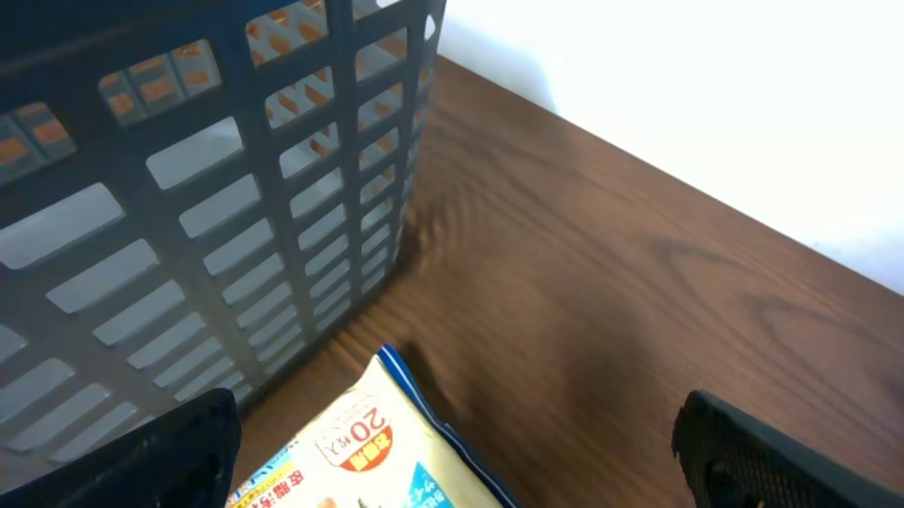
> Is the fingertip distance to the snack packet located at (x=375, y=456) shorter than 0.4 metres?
Yes.
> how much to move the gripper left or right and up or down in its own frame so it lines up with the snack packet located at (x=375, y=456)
0.041 metres left and 0.127 metres down.
